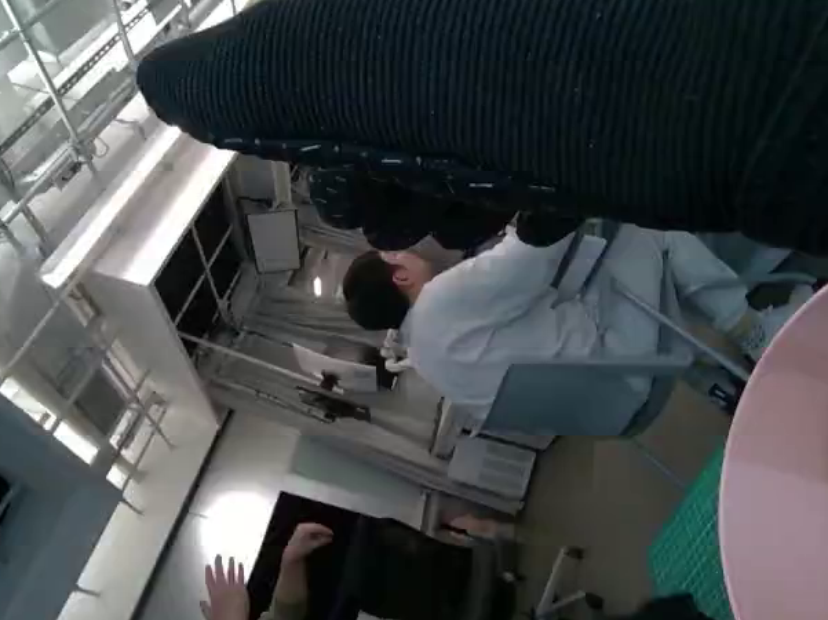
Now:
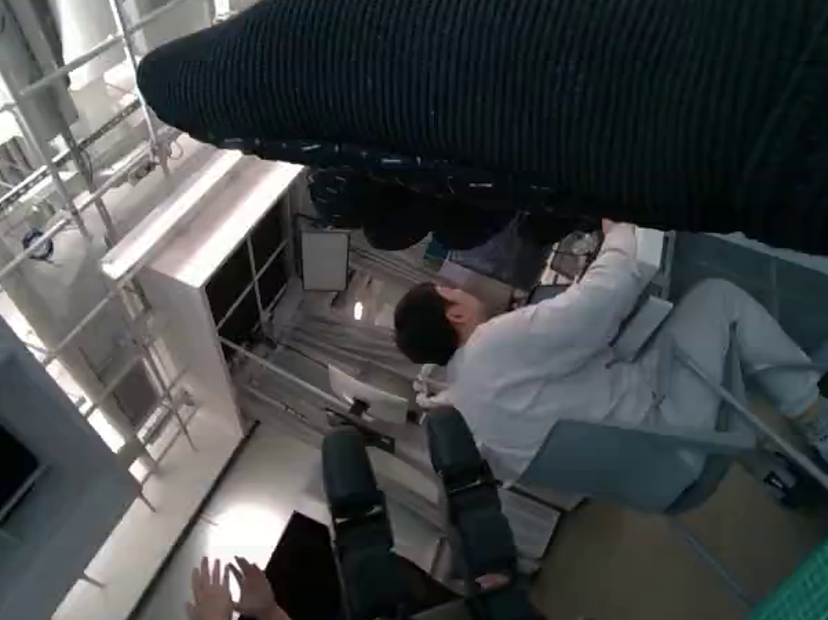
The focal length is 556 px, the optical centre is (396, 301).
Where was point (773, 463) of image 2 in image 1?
[716, 376]
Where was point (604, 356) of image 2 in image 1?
[548, 297]
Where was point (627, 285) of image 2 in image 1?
hidden
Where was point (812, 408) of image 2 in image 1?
[743, 320]
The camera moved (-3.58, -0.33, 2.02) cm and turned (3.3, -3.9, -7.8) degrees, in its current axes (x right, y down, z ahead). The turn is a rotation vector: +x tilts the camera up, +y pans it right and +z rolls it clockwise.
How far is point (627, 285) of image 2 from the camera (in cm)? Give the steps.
Match in image 1: hidden, so can't triangulate
Depth ≈ 115.3 cm
